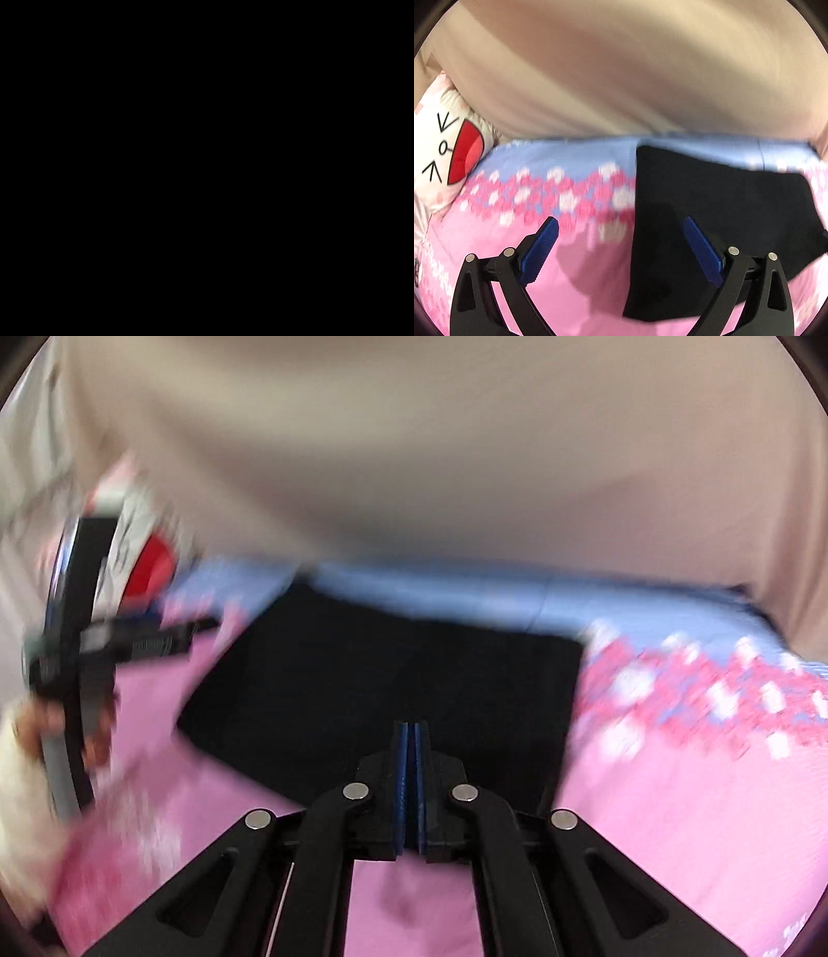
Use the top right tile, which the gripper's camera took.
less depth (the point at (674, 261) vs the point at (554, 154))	point at (674, 261)
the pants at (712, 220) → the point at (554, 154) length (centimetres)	31.0
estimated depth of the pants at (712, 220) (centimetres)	14.3
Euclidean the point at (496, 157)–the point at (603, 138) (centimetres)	32.0
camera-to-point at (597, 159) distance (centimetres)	29.3
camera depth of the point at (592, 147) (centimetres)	31.7
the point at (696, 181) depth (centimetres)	17.3
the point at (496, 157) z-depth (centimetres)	34.8
